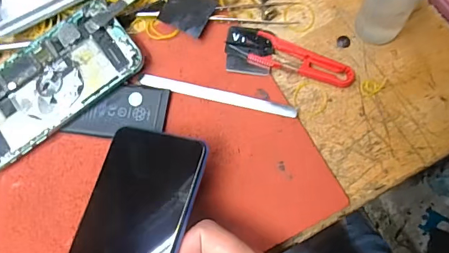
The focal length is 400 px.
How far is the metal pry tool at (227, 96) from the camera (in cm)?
31.6
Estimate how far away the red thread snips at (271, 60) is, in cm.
32.1
